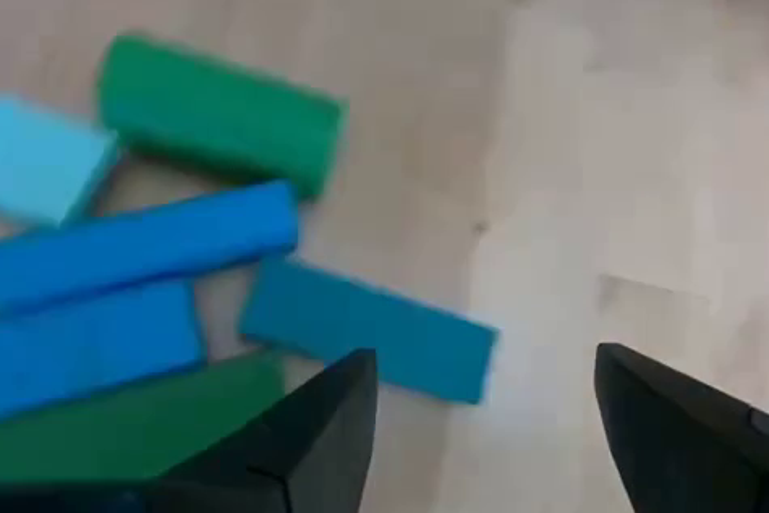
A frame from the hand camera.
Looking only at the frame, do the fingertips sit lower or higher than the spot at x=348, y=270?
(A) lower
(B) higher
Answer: A
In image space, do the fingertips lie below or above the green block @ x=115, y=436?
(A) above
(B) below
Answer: A
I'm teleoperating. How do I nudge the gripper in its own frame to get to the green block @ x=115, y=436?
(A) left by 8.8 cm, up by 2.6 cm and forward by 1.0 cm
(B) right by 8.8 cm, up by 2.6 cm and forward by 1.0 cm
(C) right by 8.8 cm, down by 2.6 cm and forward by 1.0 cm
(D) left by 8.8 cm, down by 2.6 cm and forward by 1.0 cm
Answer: D
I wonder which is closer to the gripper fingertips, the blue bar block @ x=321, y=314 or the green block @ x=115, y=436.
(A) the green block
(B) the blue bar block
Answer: B
